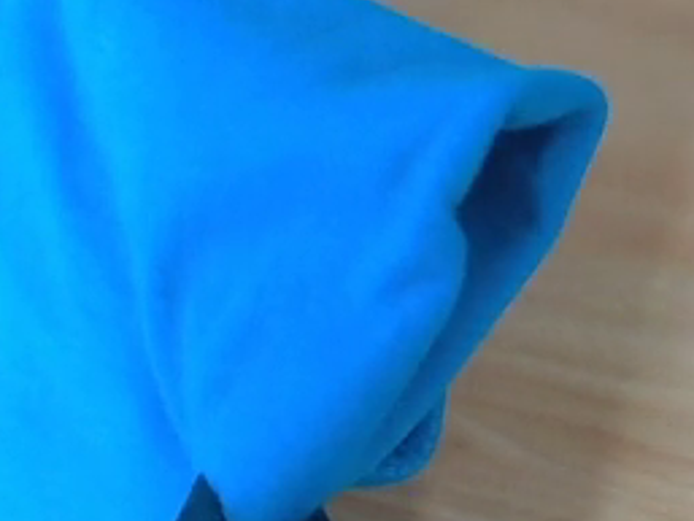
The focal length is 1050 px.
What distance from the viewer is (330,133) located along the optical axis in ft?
0.490

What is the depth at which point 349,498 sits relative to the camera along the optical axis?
0.196 meters

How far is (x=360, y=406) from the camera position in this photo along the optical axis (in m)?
0.137

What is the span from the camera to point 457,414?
18.8 centimetres

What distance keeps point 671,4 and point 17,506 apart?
148 millimetres

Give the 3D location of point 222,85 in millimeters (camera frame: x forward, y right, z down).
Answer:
(159, -19, -26)

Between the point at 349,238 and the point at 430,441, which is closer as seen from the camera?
the point at 349,238

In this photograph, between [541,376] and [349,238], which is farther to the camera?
[541,376]

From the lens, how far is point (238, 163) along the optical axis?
6.15 inches

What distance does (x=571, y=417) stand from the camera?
0.182m

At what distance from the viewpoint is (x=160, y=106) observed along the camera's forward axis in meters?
0.164

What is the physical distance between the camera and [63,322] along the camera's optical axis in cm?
18.9

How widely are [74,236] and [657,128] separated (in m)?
0.099

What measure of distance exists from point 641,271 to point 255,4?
0.076 meters

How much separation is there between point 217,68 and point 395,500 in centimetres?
8.6

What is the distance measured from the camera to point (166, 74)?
0.163 metres

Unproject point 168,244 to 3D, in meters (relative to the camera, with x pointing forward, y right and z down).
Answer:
(0.164, -0.028, -0.002)

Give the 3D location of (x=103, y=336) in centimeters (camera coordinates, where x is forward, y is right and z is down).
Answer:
(18.6, -4.4, 1.4)

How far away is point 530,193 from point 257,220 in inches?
1.57

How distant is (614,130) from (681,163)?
1.2cm
